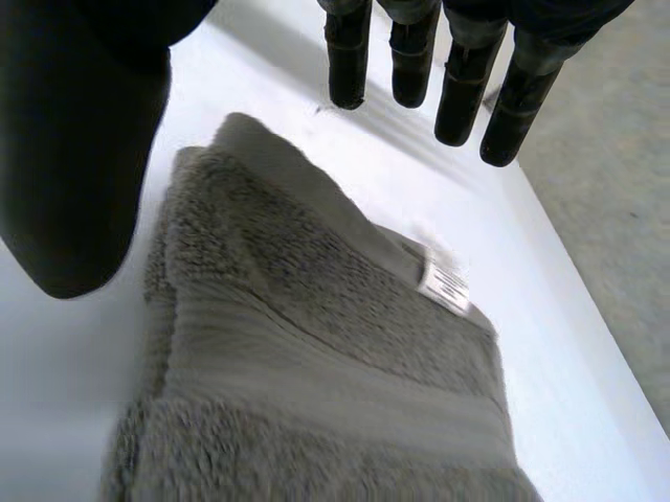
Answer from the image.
### Need depth of the point at (651, 118) from the camera.
approx. 0.595 metres

### I want to know how far the point at (372, 103) is from the camera.
approx. 0.410 metres

### Which of these two is further from the camera: the point at (567, 479), the point at (554, 181)?
the point at (554, 181)

### Camera distance of the point at (417, 228)?
approx. 0.334 metres

### the depth at the point at (621, 398)?
approx. 0.452 metres

